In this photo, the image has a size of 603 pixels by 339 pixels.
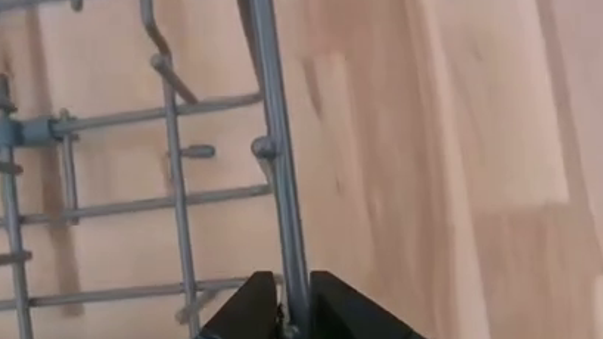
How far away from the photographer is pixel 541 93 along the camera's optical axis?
222mm

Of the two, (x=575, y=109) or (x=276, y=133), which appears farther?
(x=575, y=109)

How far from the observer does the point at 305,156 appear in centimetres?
21.4

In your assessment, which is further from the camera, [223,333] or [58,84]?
[58,84]

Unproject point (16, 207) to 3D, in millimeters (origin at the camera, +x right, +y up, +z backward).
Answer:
(-128, -17, -201)

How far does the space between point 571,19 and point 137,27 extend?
192 millimetres

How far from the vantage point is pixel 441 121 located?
0.22m

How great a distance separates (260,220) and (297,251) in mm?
116

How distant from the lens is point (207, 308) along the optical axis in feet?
0.65

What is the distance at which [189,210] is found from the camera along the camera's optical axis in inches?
8.19

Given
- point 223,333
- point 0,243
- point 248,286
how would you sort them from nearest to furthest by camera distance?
point 223,333
point 248,286
point 0,243

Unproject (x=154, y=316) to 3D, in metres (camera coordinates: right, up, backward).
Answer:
(-0.065, -0.065, -0.201)

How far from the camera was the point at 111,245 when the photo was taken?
205 mm

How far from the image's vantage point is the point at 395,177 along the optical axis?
215mm

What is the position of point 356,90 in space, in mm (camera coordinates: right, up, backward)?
(23, 34, -218)

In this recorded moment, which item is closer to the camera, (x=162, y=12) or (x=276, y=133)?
(x=276, y=133)

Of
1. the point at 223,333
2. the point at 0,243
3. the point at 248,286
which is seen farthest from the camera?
the point at 0,243

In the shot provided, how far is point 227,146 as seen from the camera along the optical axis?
212 millimetres

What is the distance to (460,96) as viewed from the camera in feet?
0.72

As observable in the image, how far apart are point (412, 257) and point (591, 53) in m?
0.12

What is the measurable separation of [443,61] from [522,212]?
7.5cm

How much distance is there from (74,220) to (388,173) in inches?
5.58

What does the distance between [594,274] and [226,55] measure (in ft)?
0.61
